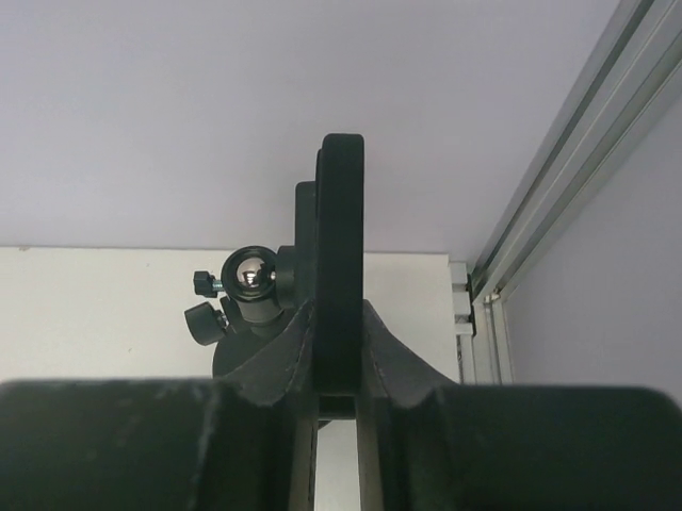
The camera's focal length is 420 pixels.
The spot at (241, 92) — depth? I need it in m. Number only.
0.228
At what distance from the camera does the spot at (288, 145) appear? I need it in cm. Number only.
26.4
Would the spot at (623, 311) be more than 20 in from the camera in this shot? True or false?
false
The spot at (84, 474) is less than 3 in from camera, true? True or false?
true
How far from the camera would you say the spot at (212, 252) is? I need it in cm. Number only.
38.8
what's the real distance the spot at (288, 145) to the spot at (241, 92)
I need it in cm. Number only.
4.6
